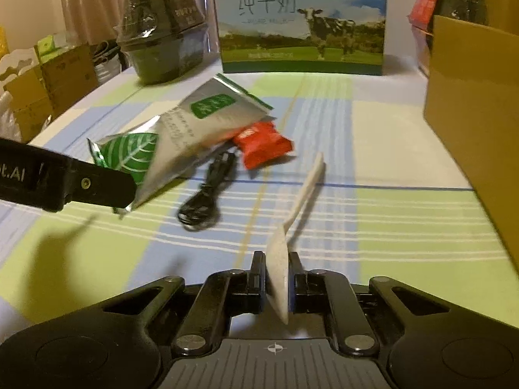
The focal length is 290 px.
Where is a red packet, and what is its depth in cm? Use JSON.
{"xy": [262, 147], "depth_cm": 24.6}
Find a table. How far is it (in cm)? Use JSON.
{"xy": [391, 224], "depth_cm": 19.2}
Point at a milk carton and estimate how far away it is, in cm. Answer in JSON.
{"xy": [303, 12], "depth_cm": 38.5}
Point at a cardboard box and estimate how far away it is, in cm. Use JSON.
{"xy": [507, 140], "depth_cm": 15.4}
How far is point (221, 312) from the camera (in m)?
0.070
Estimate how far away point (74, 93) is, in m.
0.975
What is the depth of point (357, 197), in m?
0.217
